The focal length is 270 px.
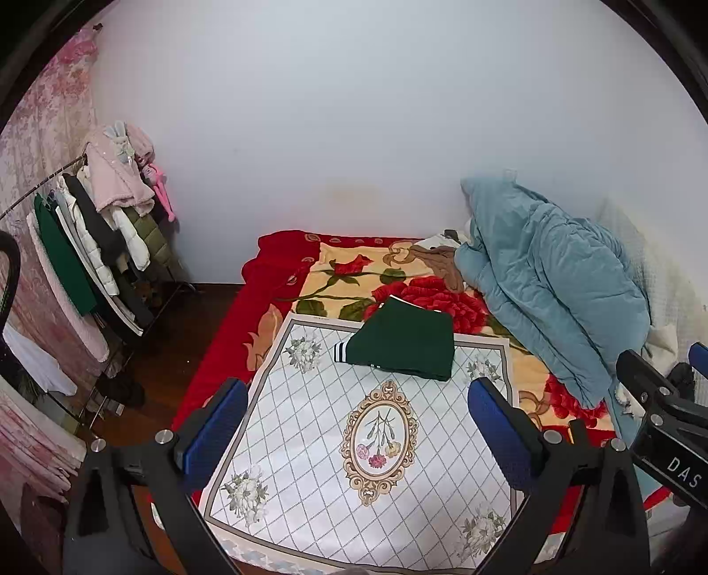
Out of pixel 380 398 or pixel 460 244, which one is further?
pixel 460 244

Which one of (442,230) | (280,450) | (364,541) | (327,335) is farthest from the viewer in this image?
(442,230)

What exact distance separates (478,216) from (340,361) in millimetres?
837

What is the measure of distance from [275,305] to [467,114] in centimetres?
118.0

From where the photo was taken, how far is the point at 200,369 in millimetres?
832

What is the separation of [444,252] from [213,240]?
1362 mm

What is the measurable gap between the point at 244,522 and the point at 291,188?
138.8 cm

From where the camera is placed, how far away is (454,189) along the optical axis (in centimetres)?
121.0

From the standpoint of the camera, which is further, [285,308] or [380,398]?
[285,308]

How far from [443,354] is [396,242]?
0.734 meters

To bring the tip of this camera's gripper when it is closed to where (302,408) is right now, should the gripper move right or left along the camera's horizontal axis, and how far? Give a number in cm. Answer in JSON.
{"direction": "left", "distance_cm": 16.9}

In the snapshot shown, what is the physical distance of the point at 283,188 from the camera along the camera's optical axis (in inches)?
50.33

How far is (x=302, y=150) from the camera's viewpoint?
44.54 inches

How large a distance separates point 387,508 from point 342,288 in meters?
0.844

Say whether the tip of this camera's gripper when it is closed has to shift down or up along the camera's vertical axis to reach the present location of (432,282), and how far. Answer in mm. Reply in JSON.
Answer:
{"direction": "up", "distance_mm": 139}

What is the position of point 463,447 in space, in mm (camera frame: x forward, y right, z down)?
(637, 274, 379)

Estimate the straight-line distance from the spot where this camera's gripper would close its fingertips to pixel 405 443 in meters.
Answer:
0.633

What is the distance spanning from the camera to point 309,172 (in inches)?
47.75

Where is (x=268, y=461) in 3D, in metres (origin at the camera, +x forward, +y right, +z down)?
(0.621, -0.245, 0.409)

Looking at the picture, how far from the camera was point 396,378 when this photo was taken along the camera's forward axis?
81.3 cm

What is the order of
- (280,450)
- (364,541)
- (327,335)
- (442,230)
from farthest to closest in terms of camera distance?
(442,230) > (327,335) > (280,450) > (364,541)

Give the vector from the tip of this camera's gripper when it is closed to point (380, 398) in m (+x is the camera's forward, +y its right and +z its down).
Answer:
(0.637, 0.057, 0.230)

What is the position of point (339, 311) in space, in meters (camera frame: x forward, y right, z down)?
(1.041, -0.083, 0.018)

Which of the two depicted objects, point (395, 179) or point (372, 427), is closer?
point (372, 427)

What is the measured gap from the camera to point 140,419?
3.602ft

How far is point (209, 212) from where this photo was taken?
137.0 cm

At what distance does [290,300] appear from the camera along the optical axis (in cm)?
109.0
